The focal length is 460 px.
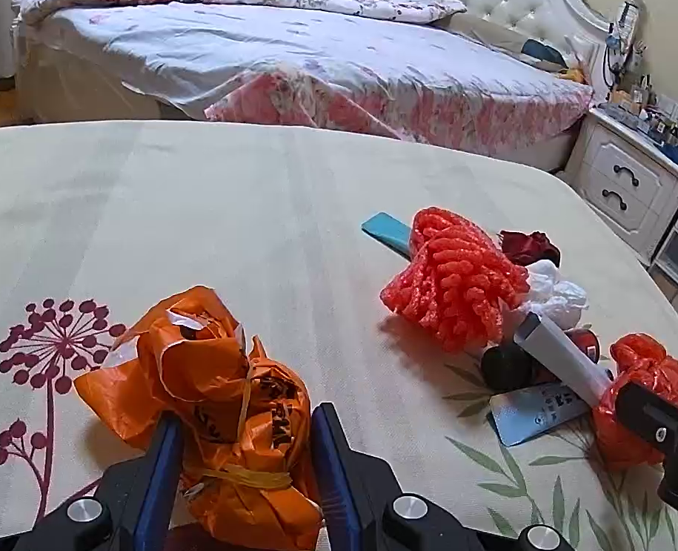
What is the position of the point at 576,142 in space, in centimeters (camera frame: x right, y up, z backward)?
(102.3, 56.1, -168.3)

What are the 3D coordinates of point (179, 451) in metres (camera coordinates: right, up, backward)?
(-0.037, -0.042, -0.097)

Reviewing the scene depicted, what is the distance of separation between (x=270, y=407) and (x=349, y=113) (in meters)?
0.554

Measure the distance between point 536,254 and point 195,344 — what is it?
22.6 centimetres

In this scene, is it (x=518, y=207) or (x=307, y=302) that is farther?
(x=518, y=207)

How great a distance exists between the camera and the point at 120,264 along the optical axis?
20.5cm

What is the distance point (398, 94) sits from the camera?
725mm

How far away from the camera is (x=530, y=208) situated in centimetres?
37.0

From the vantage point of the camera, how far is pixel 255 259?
0.231 meters

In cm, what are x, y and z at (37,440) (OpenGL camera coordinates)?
(-10.3, -5.7, -12.5)

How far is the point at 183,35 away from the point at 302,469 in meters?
0.796

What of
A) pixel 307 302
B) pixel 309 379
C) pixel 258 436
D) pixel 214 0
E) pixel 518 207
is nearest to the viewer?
pixel 258 436

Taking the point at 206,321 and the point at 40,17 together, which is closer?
the point at 206,321

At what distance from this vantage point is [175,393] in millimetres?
101

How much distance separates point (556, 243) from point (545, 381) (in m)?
0.171

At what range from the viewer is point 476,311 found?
17.3cm

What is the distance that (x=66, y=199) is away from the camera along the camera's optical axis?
23.7 centimetres

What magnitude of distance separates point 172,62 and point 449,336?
0.632m

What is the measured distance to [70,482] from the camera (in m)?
0.118

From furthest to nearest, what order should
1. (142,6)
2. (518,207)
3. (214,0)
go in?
(214,0), (142,6), (518,207)

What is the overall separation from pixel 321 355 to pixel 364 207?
0.135 metres

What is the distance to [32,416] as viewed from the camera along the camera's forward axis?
0.131 metres

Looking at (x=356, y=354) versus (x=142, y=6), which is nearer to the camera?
(x=356, y=354)
